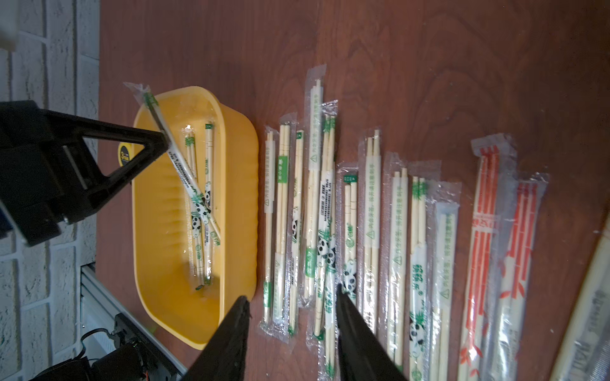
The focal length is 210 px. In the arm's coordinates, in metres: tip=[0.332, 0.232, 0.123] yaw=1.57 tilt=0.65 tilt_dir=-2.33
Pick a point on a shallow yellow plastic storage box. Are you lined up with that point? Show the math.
Shallow yellow plastic storage box: pixel (189, 311)
Where the gripper would land if lowered vertically: (356, 246)
Error right in the picture ≈ -0.192 m
Error up in the picture ≈ -0.096 m
Picture right, in the arm's axes = (cos(yaw), sin(yaw)) = (cos(1.57), sin(1.57)) = (0.001, 1.000)
Picture up, in the arm's axes = (-sin(yaw), cos(yaw)) = (-1.000, 0.001)
Move = error right × picture right + error up × picture up = -0.192 × (0.001, 1.000) + (-0.096) × (-1.000, 0.001) = (0.096, -0.192) m
Goal = tip + move = (0.332, 0.232) + (0.096, -0.192) = (0.428, 0.040) m
Distance to move = √(0.096² + (-0.192)²) = 0.215 m
Lined up (within 0.02 m)? 0.215 ≥ 0.02, so no
